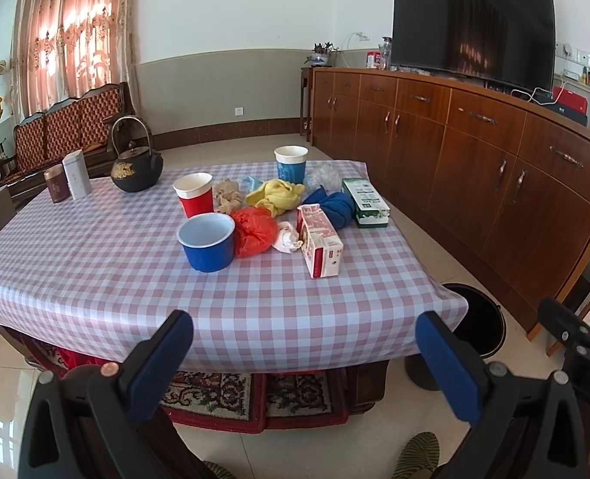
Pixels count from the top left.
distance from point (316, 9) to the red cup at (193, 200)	293.0cm
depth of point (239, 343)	29.5cm
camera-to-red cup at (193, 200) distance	40.3cm
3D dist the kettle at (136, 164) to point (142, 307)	40.5cm
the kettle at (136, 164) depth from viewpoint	53.7cm
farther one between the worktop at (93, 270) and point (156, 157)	Point (156, 157)
